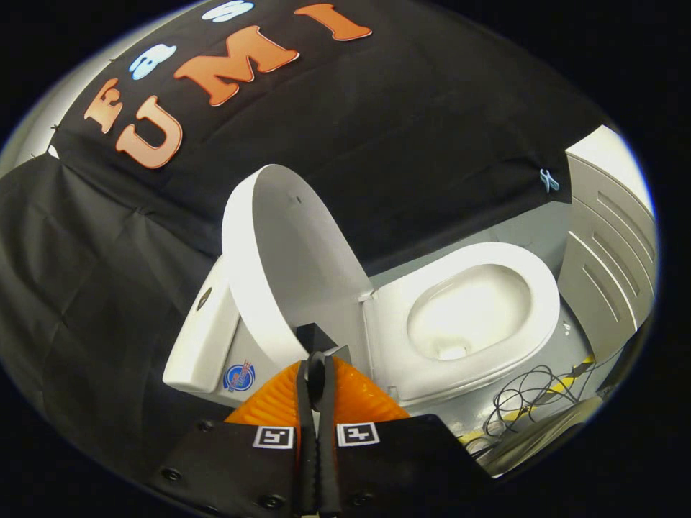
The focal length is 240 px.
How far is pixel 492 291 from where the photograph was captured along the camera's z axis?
0.459m

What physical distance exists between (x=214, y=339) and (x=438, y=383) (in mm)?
367

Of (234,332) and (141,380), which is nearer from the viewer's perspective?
(234,332)

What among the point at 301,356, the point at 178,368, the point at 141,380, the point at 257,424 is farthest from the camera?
the point at 141,380

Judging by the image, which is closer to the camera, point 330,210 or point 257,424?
point 257,424

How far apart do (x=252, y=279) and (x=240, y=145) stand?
2.850 ft

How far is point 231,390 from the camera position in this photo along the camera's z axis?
0.795 ft

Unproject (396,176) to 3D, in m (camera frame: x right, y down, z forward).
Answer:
(0.220, -0.394, 0.920)

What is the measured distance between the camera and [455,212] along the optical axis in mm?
1068

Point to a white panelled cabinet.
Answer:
(608, 266)

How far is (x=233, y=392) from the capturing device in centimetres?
24.2

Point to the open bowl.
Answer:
(468, 309)

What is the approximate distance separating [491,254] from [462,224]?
743mm

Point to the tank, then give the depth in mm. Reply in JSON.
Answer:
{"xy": [204, 339], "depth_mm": 262}

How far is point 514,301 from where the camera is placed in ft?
1.346

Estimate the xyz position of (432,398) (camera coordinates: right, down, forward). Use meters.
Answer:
(0.162, 0.272, 0.320)

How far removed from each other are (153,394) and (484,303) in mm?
1252

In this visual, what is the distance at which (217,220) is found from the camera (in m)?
0.995

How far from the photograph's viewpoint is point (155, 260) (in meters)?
0.838

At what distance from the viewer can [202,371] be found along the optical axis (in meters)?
0.229

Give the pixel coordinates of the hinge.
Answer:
[366, 296]
